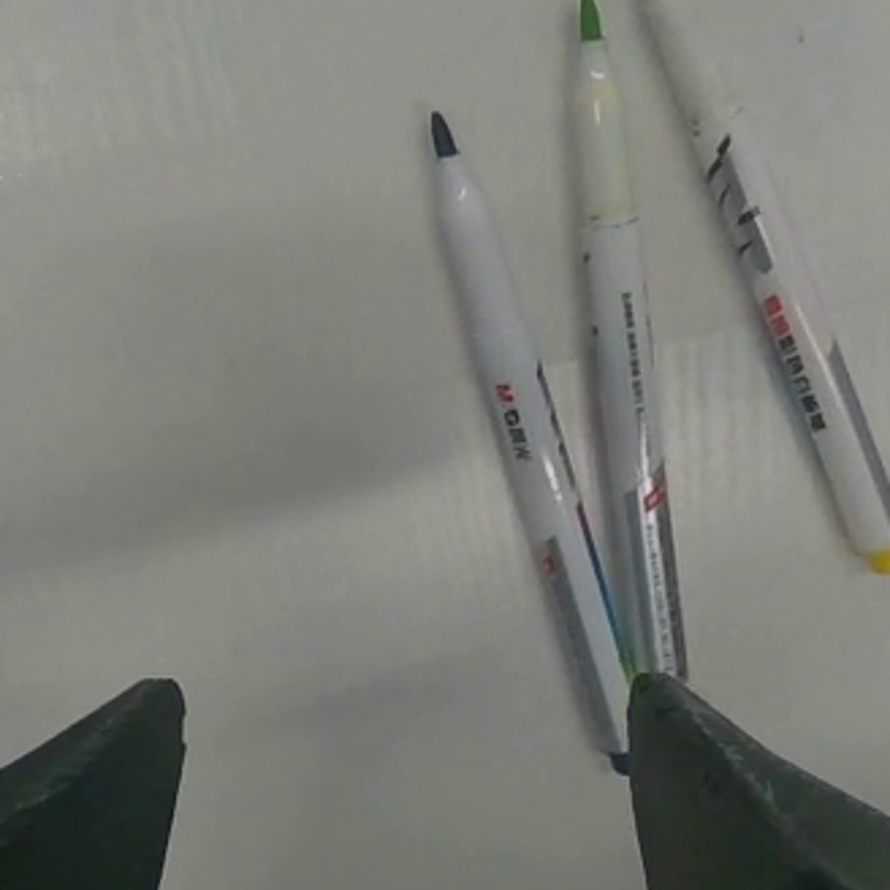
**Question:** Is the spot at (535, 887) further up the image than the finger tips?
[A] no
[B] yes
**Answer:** [A]

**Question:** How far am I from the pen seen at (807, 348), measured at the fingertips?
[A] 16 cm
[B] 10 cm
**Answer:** [B]

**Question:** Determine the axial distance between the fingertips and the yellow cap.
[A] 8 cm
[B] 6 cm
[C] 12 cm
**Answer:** [B]

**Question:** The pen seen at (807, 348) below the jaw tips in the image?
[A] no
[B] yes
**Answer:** [A]

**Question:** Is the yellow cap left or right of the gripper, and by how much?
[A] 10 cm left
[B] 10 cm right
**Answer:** [B]

